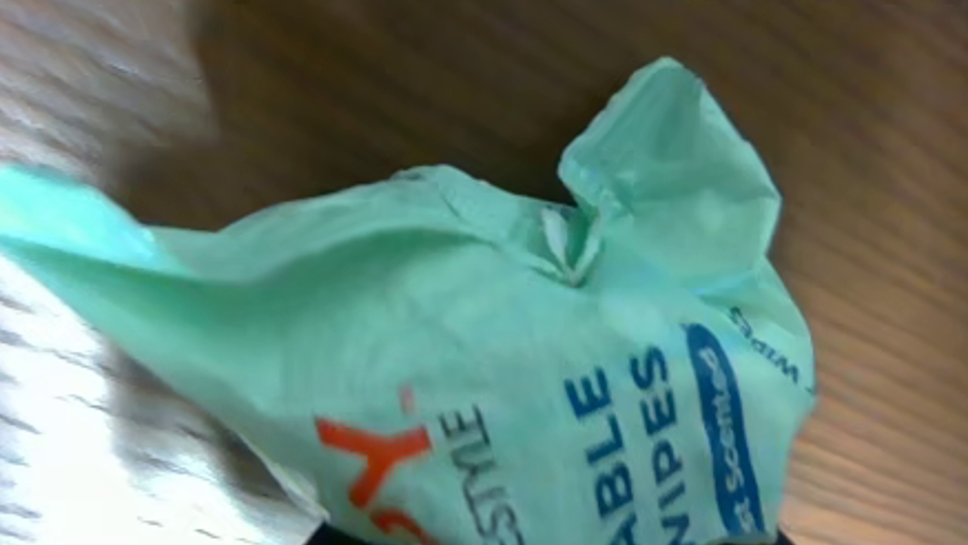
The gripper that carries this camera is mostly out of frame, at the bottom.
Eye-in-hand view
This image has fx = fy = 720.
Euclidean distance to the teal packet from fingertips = 4cm
